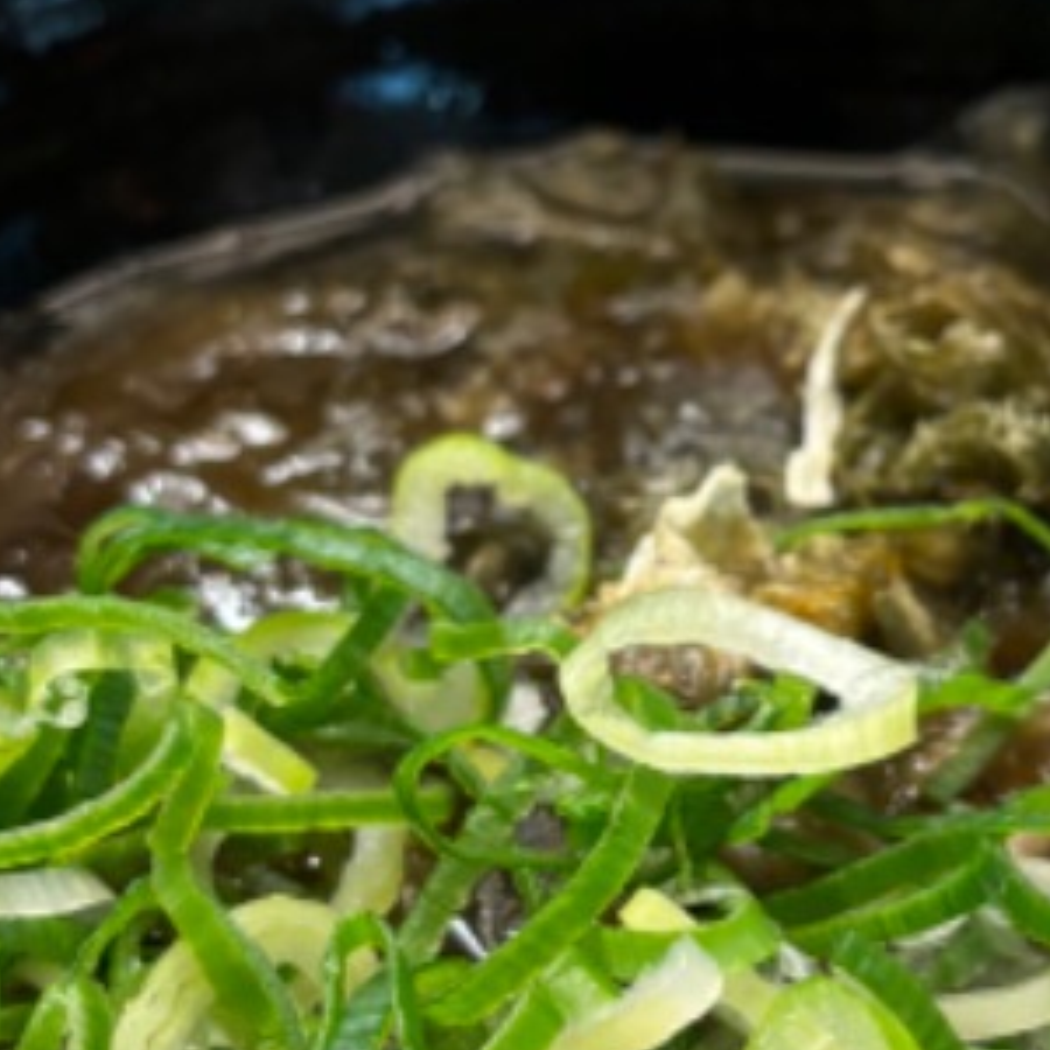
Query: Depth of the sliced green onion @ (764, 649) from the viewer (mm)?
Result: Depth: 229 mm.
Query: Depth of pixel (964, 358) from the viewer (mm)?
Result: Depth: 286 mm.
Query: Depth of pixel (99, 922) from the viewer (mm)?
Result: Depth: 219 mm.
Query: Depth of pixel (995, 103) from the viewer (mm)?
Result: Depth: 306 mm.
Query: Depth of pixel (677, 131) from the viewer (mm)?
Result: Depth: 314 mm.
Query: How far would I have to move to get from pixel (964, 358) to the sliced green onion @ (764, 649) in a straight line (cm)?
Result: 6.2 cm or so.
